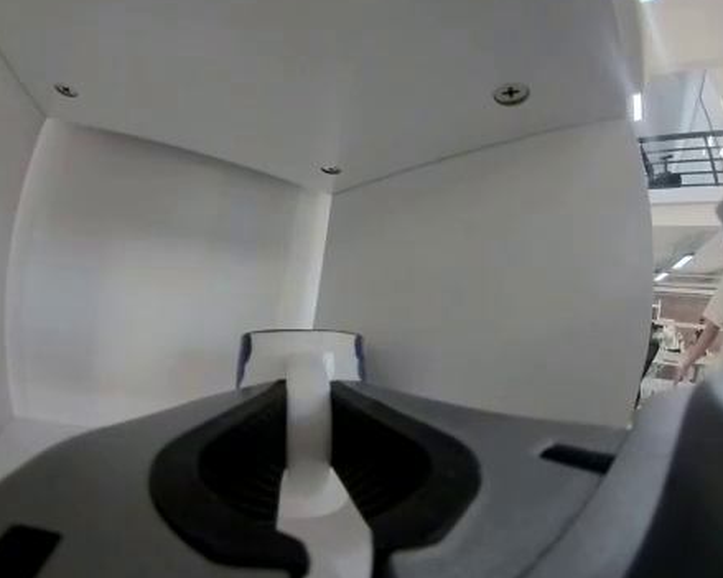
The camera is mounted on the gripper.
### Along the viewing direction, how far away is the spot at (111, 168)?
(1) 4.4 inches
(2) 3.0 inches
(1)

### how far away is the spot at (262, 316) from the camera in this shot
(1) 4.9 inches
(2) 8.6 inches
(2)

### What distance separates the spot at (111, 168) from the spot at (509, 262)?
(1) 10.5 inches
(2) 5.4 inches
(1)

### What's the as-the-crow-flies distance from the spot at (448, 121) to the spot at (262, 316)?
(1) 12.0 inches
(2) 26.5 inches
(3) 17.8 inches
(4) 8.1 inches
(4)

### Is the spot at (448, 121) or is the spot at (384, 409) the farther one from the camera?
(1) the spot at (384, 409)
(2) the spot at (448, 121)
(2)

